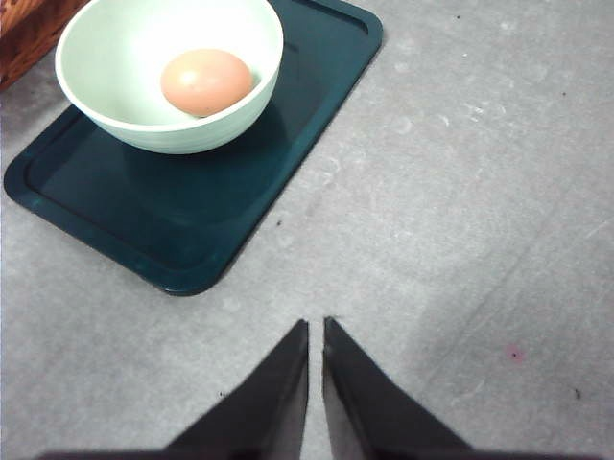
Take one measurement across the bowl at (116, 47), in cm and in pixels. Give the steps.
Physical span ≈ 12.1 cm
Opposite edges: (58, 77), (276, 77)
Apparent span = 276 - 58 = 218 px
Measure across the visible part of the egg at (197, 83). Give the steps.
Physical span ≈ 5.5 cm
Opposite edges: (167, 99), (243, 61)
Apparent span = √((243 - 167)² + (99 - 61)²) = 85 px
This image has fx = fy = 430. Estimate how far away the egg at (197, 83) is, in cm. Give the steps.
Depth = focal length · physical span / apparent span = 430 · 5.5 / 85 = 27.8 cm
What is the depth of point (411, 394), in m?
0.235
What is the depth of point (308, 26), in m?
0.351
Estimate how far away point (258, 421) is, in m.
0.074
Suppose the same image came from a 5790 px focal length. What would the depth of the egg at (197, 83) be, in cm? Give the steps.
Depth = focal length · physical span / apparent span = 5790 · 5.5 / 85 = 374.6 cm
